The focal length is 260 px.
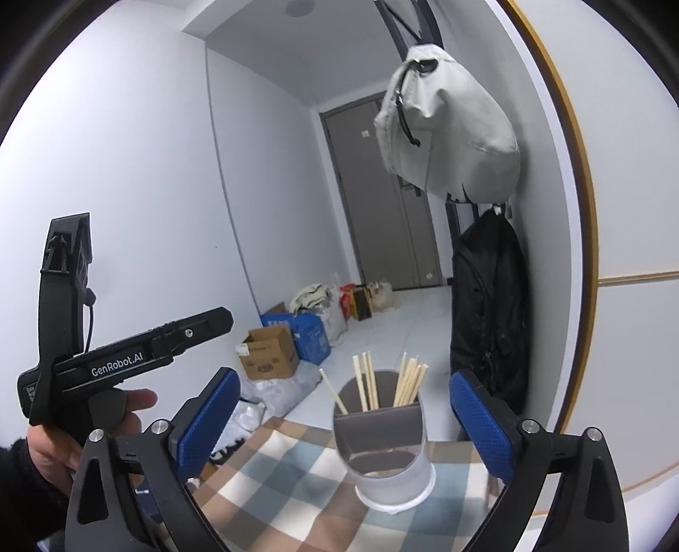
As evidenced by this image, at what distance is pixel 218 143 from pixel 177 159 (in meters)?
0.355

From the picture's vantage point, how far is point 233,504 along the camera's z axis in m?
0.292

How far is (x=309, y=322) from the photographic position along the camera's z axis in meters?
1.503

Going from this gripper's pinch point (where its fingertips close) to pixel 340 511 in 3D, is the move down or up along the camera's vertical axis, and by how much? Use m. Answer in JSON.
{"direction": "down", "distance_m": 0.272}

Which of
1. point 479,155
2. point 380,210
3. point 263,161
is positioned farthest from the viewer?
point 380,210

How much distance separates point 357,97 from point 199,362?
2627 millimetres

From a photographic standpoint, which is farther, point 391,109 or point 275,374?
point 275,374

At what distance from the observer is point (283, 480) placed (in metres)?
0.348

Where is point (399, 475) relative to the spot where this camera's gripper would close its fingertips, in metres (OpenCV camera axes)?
(0.057, 0.161, 0.101)

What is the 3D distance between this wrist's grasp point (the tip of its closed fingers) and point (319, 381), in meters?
1.298

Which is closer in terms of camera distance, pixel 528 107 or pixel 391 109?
pixel 528 107

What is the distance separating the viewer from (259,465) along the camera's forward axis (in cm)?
38.4

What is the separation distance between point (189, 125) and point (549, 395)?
178.7 centimetres

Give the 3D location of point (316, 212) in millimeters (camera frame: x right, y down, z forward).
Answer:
(-270, -729, 2232)

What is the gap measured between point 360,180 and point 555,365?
2.483 meters

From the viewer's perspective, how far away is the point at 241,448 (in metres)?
0.430

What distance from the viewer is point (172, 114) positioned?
3.036 feet

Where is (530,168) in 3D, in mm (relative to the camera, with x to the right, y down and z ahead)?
(242, -166, 250)

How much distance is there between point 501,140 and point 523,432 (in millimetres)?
349

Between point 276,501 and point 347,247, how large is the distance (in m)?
2.485

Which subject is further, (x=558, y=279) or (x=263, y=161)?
(x=263, y=161)

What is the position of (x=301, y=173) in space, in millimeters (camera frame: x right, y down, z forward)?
(-392, -1046, 2068)

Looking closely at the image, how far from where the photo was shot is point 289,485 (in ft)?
1.097

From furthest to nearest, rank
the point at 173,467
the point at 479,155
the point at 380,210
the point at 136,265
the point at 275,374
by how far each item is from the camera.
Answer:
the point at 380,210, the point at 275,374, the point at 136,265, the point at 479,155, the point at 173,467

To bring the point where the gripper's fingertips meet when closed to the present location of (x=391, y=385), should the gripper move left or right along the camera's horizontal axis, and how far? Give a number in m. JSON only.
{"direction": "right", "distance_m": 0.055}

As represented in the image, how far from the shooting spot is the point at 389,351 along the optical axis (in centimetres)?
151.3

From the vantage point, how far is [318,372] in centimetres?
135.9
